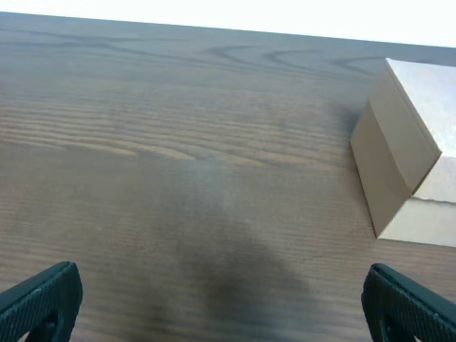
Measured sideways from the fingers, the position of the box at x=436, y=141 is 14.1cm right.
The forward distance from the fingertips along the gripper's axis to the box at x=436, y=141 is 11.7cm.
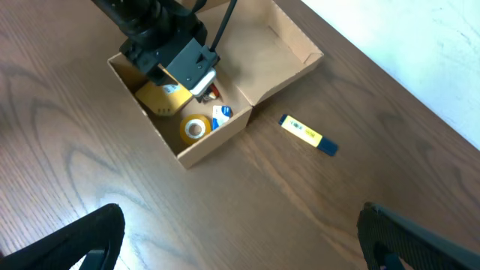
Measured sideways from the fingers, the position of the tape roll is 7.7cm left.
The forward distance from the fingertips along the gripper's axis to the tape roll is 33.1cm.
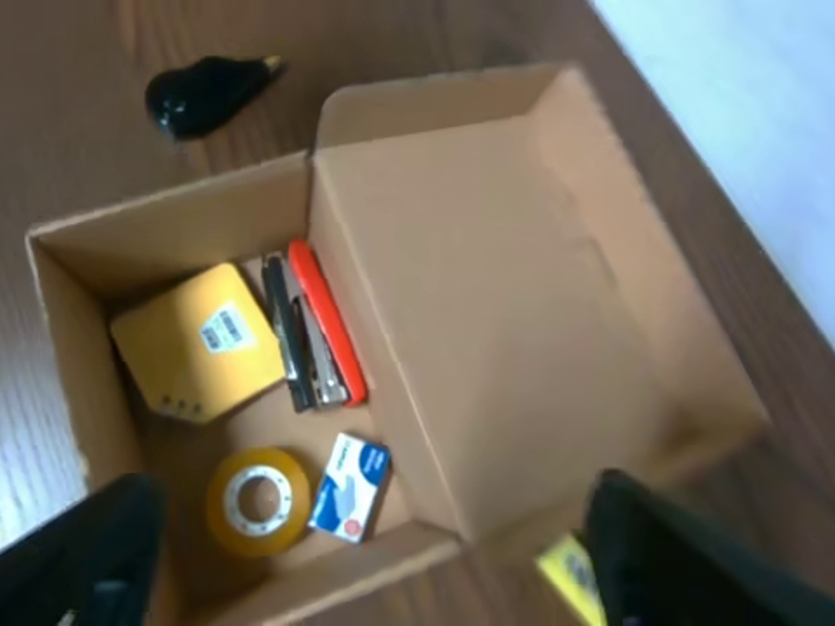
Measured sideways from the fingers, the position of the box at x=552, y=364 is 8.6cm right.
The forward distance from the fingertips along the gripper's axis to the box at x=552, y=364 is 16.0cm.
